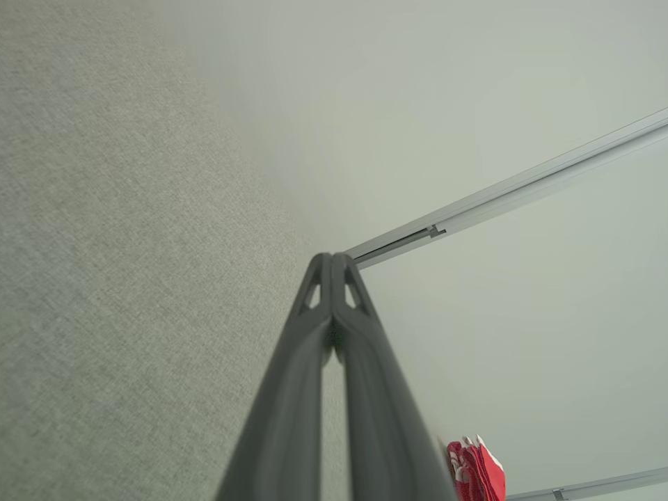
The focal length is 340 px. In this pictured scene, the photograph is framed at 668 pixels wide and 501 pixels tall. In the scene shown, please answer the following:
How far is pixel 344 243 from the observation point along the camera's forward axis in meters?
0.781

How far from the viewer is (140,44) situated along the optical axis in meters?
0.291

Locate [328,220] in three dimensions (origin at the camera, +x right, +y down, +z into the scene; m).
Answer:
(-0.012, -0.068, 0.760)

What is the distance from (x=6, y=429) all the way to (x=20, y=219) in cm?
9.0

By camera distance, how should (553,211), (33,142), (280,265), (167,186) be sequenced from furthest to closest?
(553,211) > (280,265) > (167,186) > (33,142)

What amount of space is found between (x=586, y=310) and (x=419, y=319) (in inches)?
14.07

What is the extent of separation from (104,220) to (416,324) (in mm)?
772

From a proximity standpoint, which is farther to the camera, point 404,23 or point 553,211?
point 553,211

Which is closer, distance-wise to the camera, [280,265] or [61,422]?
[61,422]

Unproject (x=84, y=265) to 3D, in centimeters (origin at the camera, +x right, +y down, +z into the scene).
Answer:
(-12.6, 0.7, 17.3)

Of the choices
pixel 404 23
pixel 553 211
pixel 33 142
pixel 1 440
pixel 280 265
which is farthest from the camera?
pixel 553 211

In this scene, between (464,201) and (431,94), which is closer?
(431,94)

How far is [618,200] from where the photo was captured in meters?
0.600

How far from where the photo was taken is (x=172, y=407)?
0.183 m

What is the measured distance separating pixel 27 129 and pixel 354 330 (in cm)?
20.9

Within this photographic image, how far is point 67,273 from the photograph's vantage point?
16.5 centimetres

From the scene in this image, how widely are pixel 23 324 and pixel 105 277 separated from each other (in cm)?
4.2

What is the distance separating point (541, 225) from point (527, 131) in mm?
186

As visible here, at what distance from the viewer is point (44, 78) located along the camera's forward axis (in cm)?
19.3

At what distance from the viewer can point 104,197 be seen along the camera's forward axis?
0.197m

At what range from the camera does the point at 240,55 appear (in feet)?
2.051

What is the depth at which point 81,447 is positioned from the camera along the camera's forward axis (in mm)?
144

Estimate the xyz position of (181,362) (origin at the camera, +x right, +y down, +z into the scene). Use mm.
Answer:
(-87, 64, 198)
